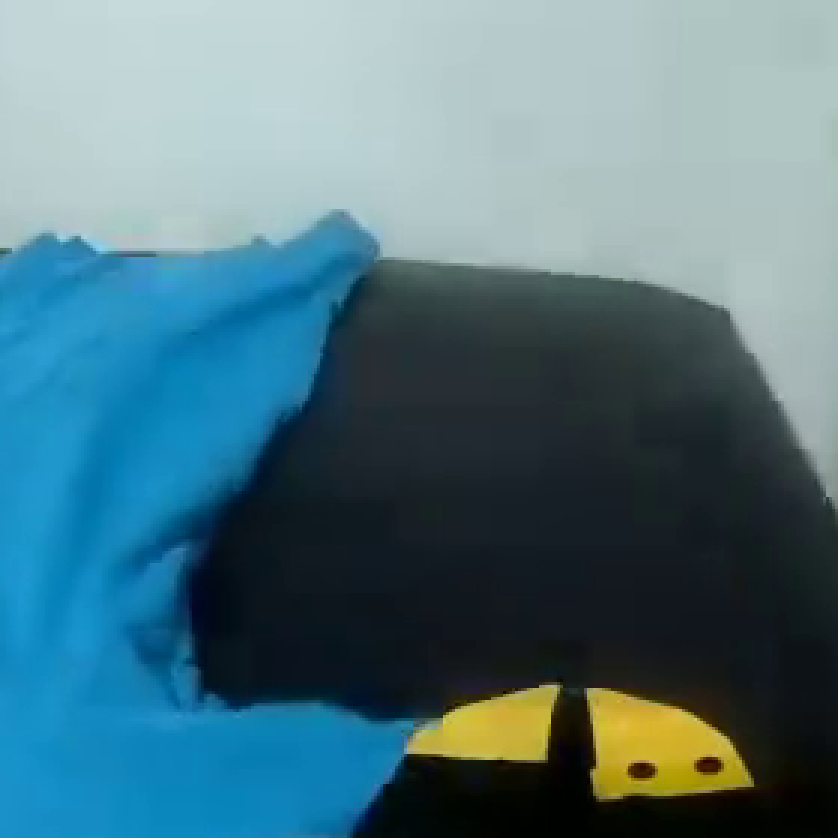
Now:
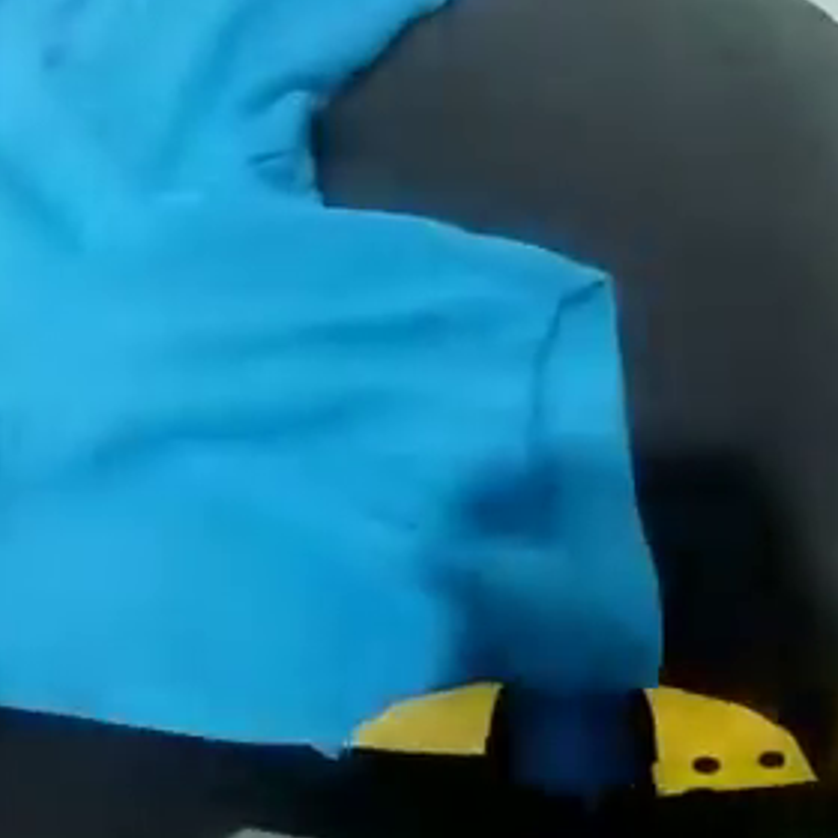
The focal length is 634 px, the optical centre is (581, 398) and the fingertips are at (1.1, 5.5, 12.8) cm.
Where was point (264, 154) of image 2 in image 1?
[143, 622]
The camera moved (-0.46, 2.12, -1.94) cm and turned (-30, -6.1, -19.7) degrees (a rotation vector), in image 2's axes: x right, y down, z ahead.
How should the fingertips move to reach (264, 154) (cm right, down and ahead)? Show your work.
In image 1: (143, 622)
Lens distortion: too large to triangulate
Depth by eye ≈ 15.7 cm
Right of the camera ≈ -9.1 cm
Down from the camera ≈ -7.1 cm
From the fingertips = (right, down, depth) - fingertips = (-9.1, -7.1, 15.7) - (1.1, 5.5, 12.8) = (-10.2, -12.6, 2.9) cm
Between the fingers? no
